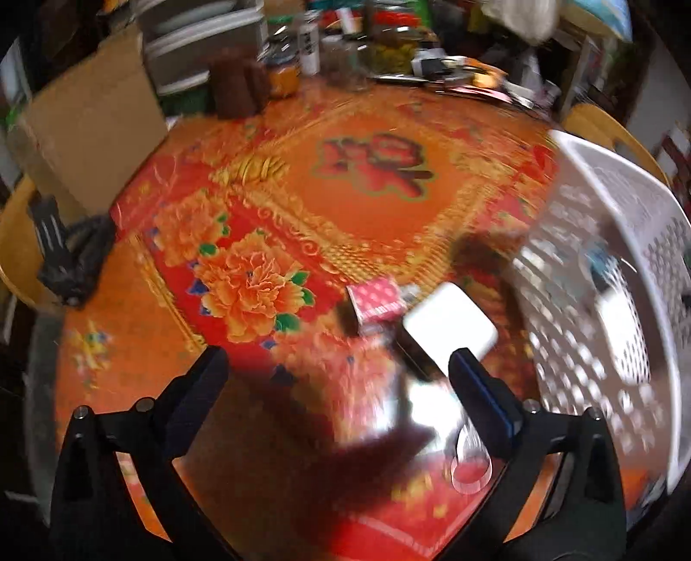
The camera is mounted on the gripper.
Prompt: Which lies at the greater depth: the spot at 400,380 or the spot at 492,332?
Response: the spot at 400,380

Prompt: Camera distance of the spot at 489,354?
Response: 17 cm

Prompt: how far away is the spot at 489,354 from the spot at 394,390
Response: 8 cm

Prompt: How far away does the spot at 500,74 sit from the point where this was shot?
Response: 41 cm

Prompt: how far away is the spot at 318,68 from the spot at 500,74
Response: 43 cm

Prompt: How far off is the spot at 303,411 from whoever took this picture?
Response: 15 cm

